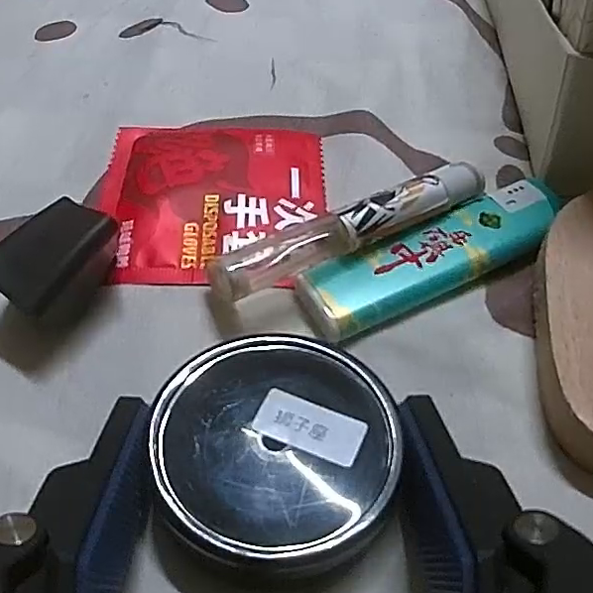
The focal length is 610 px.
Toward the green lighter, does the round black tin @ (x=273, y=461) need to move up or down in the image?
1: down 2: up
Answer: 2
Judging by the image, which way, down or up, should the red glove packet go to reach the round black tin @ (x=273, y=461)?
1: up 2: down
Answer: 2
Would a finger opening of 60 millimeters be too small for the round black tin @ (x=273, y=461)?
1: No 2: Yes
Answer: 1
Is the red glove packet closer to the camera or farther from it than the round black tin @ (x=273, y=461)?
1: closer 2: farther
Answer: 2
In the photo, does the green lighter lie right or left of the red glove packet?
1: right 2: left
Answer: 1
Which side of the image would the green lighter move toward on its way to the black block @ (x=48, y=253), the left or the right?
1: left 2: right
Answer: 1
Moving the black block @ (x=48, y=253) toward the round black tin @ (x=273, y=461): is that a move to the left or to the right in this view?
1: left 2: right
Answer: 2
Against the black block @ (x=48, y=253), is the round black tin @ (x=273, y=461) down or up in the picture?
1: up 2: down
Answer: 2
